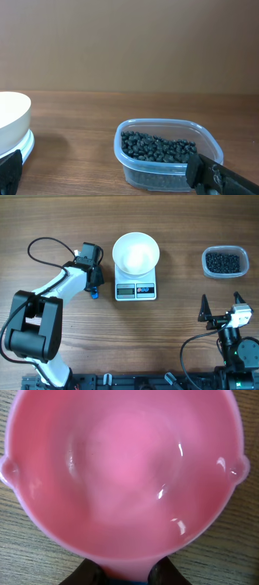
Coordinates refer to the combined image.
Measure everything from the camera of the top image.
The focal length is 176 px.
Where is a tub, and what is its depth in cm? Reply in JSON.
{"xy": [168, 173], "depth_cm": 23.4}
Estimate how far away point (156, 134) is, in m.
0.34
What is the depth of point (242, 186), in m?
0.06
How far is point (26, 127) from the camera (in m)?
0.33
